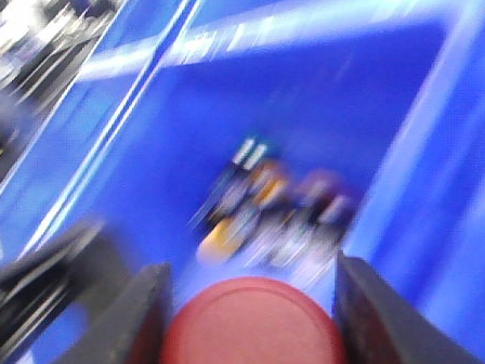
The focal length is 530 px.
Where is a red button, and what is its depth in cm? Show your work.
Location: (252, 358)
Edge pixels: (161, 352), (343, 352)
Size in the image = 343 - 161 = 182 px
Real size ≈ 3.4 cm
Distance = focal length · real size / size in the image = 530 · 3.4 / 182 = 9.9 cm
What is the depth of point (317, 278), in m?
0.412
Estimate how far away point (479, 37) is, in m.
0.254
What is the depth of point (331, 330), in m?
0.104
